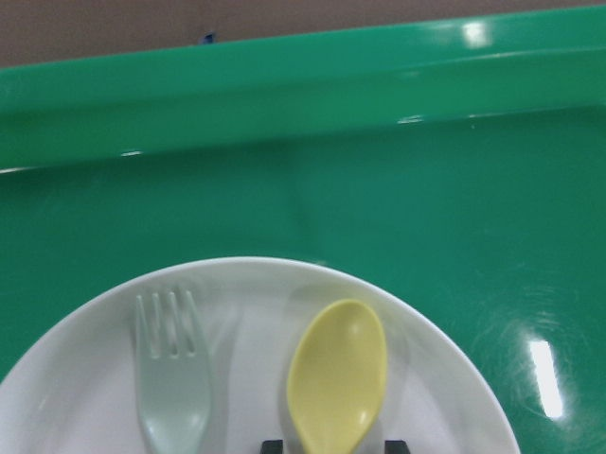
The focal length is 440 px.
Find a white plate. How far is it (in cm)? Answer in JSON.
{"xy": [431, 377], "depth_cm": 15.3}
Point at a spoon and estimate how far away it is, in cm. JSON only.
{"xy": [338, 374], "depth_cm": 15.0}
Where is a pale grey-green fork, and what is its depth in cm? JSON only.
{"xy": [172, 377], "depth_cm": 15.1}
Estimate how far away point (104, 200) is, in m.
0.159
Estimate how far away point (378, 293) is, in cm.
13.9
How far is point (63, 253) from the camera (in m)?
0.158
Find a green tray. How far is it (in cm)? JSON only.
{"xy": [380, 190], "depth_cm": 16.3}
